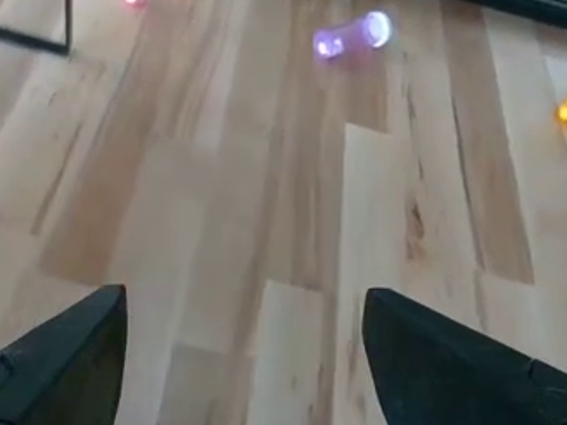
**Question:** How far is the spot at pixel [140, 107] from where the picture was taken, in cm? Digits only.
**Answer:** 37.2

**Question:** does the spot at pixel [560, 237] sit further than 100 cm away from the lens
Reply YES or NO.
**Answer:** NO.

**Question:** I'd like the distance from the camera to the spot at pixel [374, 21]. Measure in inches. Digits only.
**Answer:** 18.2

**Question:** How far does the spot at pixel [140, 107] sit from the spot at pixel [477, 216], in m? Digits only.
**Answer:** 0.242

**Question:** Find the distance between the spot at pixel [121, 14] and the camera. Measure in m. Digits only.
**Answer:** 0.419

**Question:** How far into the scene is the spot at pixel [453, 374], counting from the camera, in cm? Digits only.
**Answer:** 8.0

